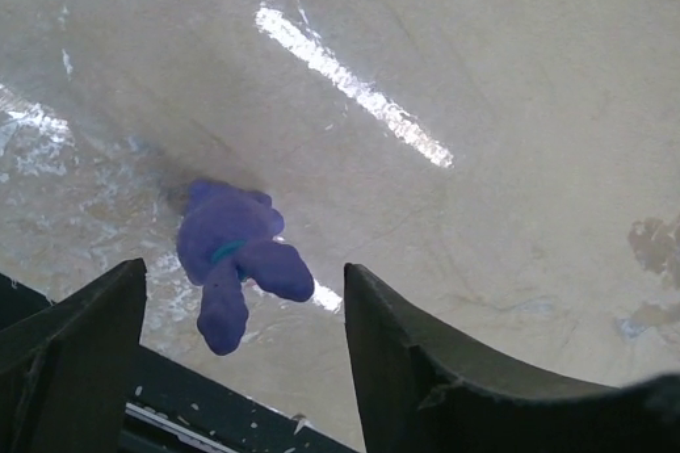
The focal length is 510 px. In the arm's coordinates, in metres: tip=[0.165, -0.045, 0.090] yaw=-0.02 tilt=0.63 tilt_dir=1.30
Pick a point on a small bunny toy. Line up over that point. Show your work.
Small bunny toy: pixel (233, 267)
Going straight down, the gripper lands at: (242, 274)
Gap right in the image ≈ -0.002 m
Gap up in the image ≈ 0.001 m
Image right, in the arm's axes = (cos(yaw), sin(yaw)) = (cos(-0.02), sin(-0.02)) = (1.000, -0.020)
Image up, in the arm's axes = (-sin(yaw), cos(yaw)) = (0.020, 1.000)
Move = gap right × image right + gap up × image up = -0.002 × (1.000, -0.020) + 0.001 × (0.020, 1.000) = (-0.002, 0.001) m
Goal = tip + move = (0.165, -0.045) + (-0.002, 0.001) = (0.163, -0.044) m
Length of the move = √((-0.002)² + 0.001²) = 0.002 m
Already lined up (within 0.02 m)? 0.002 < 0.02, so yes
